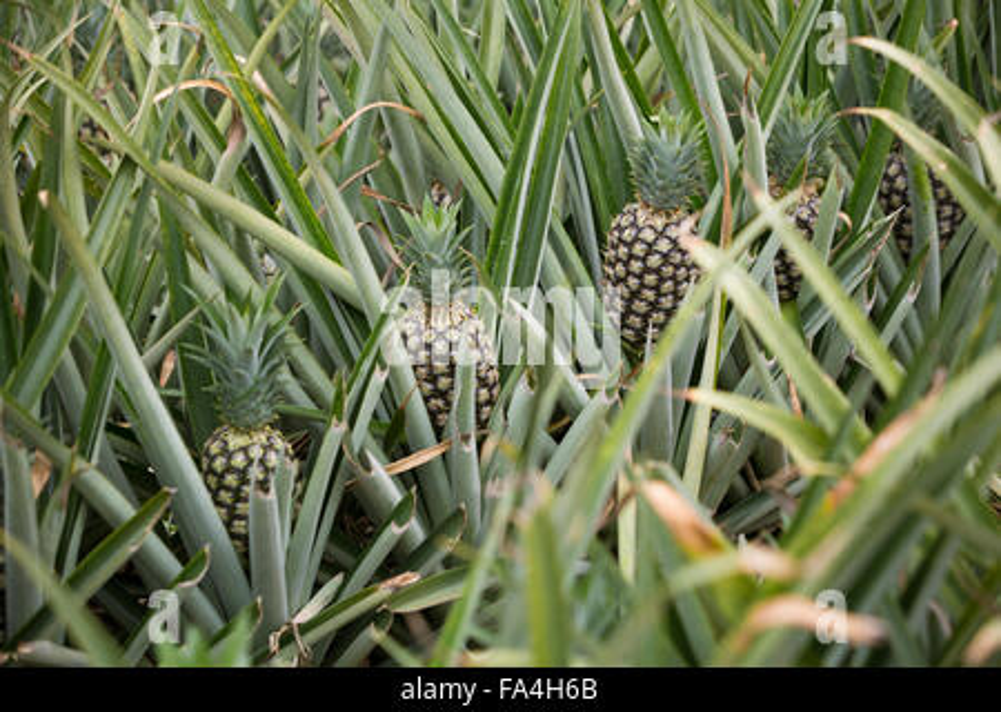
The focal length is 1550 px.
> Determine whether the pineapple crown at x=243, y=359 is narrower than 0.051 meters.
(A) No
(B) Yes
A
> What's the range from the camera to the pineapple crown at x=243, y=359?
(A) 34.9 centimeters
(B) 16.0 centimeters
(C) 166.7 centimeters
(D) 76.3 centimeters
C
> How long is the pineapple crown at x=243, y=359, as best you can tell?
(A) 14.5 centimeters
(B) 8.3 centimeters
A
